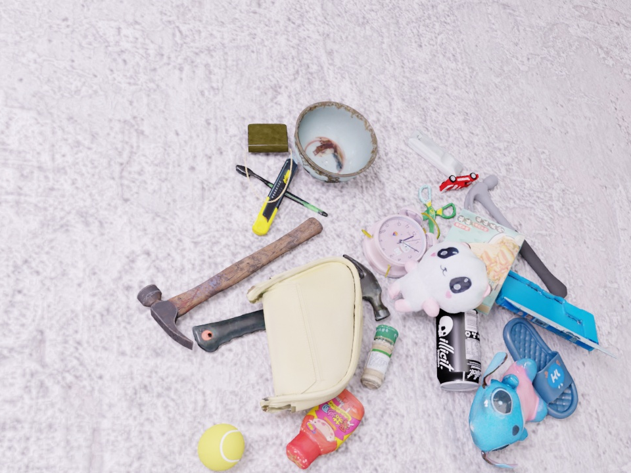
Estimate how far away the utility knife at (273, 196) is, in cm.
108.7
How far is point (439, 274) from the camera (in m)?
1.02
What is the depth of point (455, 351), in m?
1.06
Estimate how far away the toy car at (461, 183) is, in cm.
128.7
